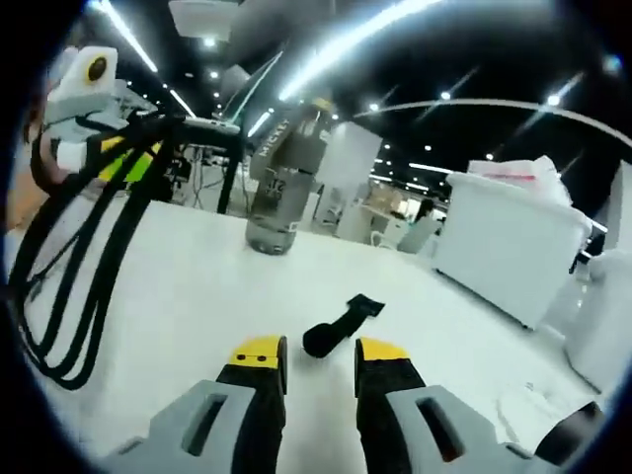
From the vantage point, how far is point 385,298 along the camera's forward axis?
0.255 m

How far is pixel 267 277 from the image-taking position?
0.209 metres

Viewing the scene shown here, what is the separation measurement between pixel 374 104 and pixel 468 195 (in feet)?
13.058

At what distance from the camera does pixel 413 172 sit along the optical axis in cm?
488.8

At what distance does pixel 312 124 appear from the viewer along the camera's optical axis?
0.748ft

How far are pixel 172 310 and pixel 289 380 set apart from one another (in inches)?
3.58

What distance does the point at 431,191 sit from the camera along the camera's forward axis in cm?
487.2

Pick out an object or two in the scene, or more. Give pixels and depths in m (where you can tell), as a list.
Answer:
- Velcro strap (342, 323): 0.171 m
- coiled cable (89, 247)
- desktop (197, 296): 0.135 m
- bottle (286, 178): 0.240 m

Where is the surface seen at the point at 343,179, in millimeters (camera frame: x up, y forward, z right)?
(1326, 4641, 377)

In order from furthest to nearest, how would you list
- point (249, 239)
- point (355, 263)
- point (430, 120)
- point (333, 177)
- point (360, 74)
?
point (333, 177), point (430, 120), point (360, 74), point (355, 263), point (249, 239)

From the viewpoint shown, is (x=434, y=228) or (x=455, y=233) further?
(x=434, y=228)

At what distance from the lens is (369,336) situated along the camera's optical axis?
0.544 feet

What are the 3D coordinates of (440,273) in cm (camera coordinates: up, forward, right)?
(-10.2, 52.3, 32.4)

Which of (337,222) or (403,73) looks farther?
(337,222)

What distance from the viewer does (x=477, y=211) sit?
414mm

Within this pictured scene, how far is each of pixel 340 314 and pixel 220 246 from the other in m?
0.164

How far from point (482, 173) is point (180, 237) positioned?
28.30 inches

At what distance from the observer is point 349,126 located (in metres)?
4.457
